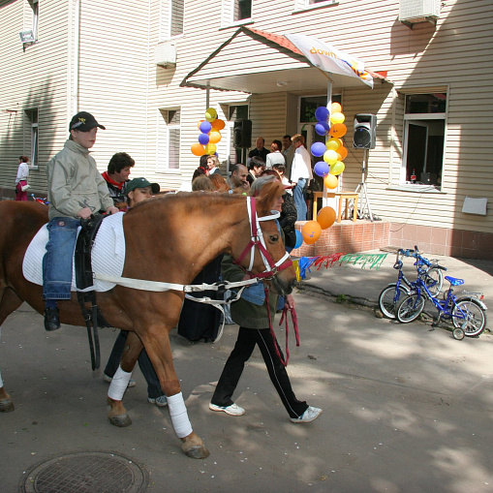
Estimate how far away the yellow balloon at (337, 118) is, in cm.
1099.2
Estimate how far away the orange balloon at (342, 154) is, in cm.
1139.8
